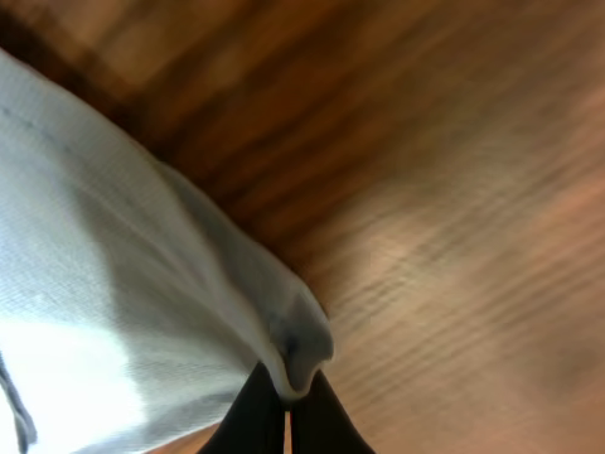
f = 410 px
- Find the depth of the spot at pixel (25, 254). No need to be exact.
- 8 cm
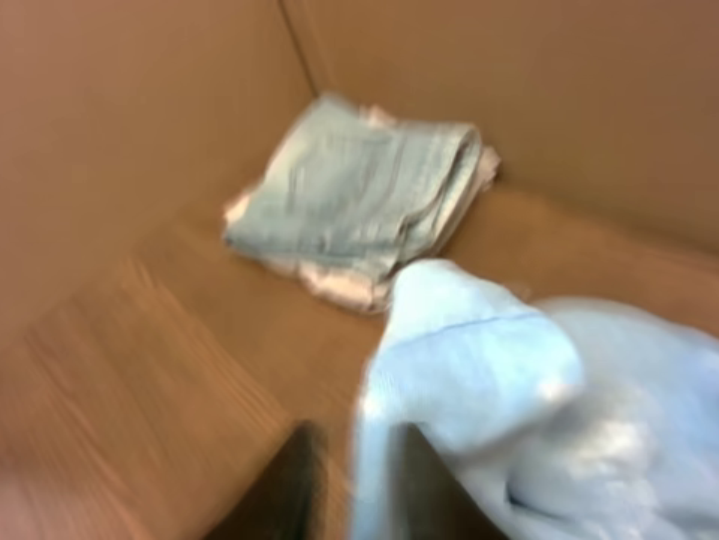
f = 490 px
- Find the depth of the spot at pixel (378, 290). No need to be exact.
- 52 cm
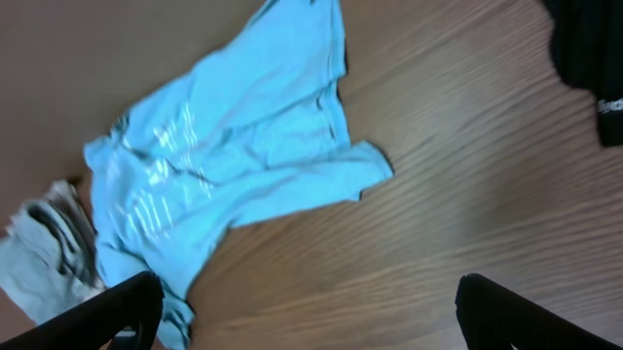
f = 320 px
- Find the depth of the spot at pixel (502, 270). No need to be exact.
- 33 cm
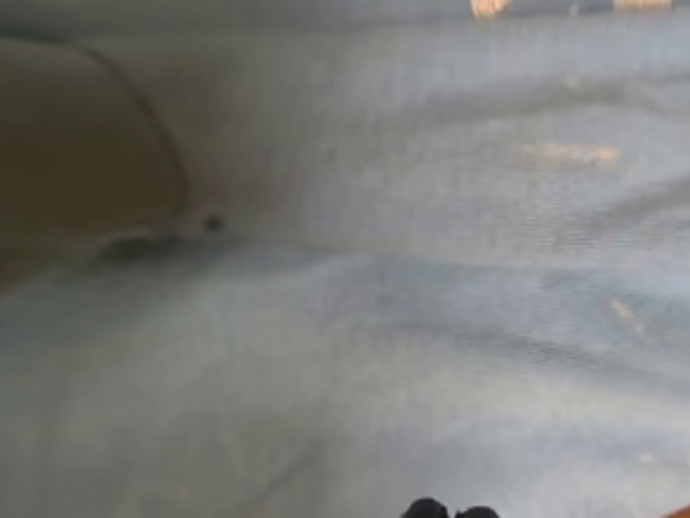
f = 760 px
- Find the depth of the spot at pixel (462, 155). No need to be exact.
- 14 cm
